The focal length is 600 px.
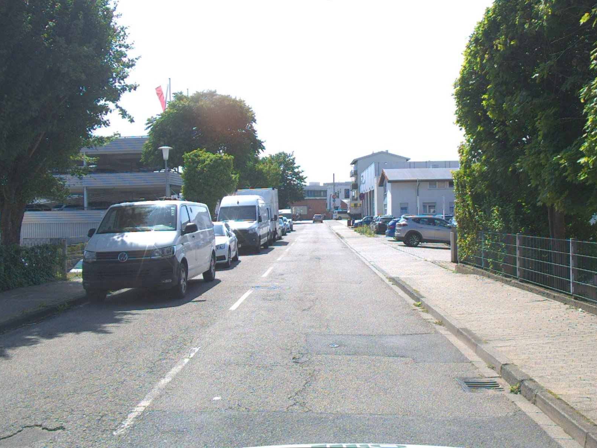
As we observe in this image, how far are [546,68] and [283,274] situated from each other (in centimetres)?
946

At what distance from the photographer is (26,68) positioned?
1236cm

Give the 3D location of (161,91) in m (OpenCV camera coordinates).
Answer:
(-12.55, -11.61, 55.86)

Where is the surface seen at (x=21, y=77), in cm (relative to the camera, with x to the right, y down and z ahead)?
(-545, -275, 1210)

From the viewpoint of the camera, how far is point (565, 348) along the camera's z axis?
6.49m

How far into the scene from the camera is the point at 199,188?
38278 millimetres

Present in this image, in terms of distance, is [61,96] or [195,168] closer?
[61,96]

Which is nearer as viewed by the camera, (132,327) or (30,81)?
(132,327)

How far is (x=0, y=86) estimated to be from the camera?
1240 cm

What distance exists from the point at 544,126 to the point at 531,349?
4.61 m

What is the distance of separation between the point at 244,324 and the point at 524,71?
7642 mm

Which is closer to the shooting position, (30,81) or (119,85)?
(30,81)

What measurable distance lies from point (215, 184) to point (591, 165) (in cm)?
3122

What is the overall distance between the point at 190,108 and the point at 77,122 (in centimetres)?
3515

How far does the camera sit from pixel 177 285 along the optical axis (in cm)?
1181

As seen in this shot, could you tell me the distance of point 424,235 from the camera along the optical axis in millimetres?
32691

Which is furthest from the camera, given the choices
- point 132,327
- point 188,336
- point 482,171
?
point 482,171

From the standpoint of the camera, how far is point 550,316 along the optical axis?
8365 millimetres

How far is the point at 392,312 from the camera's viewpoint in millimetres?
10058

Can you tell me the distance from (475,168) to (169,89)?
4440 cm

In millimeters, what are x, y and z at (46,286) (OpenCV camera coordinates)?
(-5813, 1364, 14195)

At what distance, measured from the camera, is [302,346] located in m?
7.26

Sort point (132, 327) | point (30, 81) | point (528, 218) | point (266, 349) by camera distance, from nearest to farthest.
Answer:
1. point (266, 349)
2. point (132, 327)
3. point (30, 81)
4. point (528, 218)
